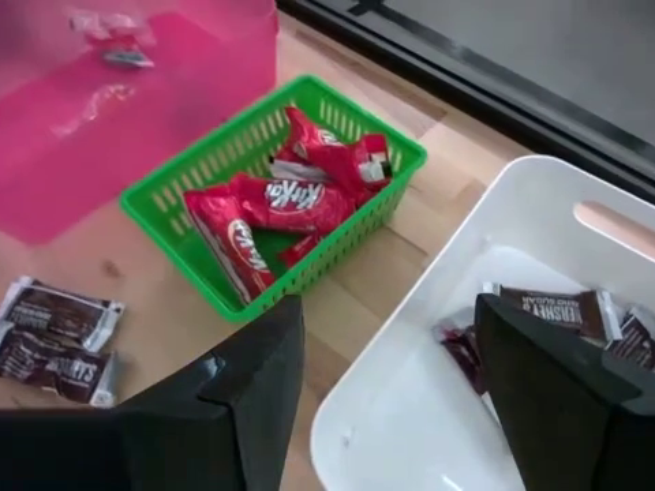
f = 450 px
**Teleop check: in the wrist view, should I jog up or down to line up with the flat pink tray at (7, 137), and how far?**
Up 11 mm

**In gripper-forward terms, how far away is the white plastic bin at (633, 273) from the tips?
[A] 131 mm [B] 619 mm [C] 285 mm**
[A] 131 mm

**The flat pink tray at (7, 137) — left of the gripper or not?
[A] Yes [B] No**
[A] Yes

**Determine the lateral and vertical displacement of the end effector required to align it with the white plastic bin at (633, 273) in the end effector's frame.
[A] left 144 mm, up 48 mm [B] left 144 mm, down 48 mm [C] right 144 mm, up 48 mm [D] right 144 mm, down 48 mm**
[D] right 144 mm, down 48 mm

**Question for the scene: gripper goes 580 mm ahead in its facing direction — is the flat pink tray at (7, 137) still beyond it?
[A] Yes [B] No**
[B] No

